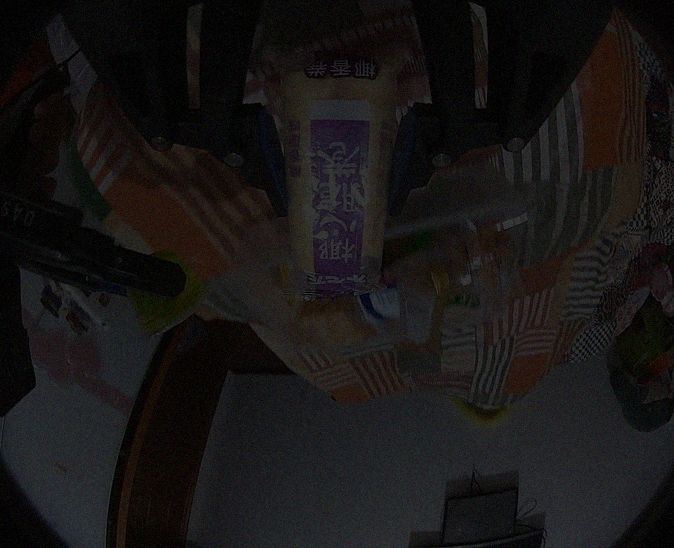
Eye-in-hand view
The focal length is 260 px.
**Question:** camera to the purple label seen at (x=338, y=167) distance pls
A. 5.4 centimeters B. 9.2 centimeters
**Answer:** B

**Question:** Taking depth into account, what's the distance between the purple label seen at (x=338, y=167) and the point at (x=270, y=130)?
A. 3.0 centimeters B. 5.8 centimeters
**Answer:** A

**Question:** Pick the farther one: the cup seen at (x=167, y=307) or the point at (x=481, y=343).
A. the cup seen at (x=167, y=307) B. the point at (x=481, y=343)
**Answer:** B

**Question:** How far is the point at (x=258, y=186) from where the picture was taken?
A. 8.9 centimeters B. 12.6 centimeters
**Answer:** A

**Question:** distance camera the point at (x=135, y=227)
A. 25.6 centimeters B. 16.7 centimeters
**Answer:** A

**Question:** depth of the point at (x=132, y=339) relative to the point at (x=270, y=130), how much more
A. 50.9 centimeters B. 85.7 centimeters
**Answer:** B

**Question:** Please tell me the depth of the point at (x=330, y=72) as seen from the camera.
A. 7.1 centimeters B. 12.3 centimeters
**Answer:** A

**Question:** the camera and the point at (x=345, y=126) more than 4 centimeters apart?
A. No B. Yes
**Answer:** B

